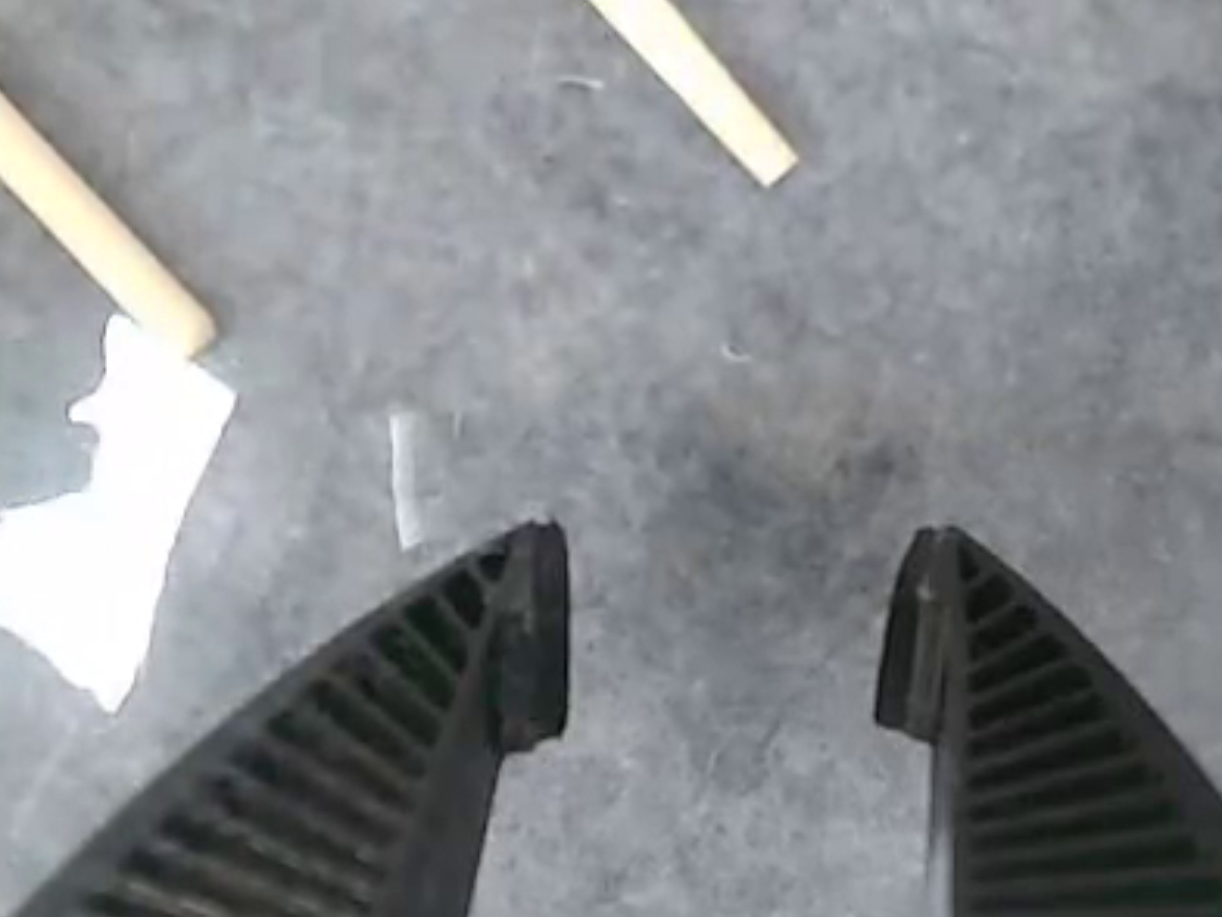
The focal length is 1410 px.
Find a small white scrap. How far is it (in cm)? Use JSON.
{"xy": [70, 569], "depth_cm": 15.4}
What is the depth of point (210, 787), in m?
0.091
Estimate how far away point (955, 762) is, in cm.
9.8
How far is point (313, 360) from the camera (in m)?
0.148
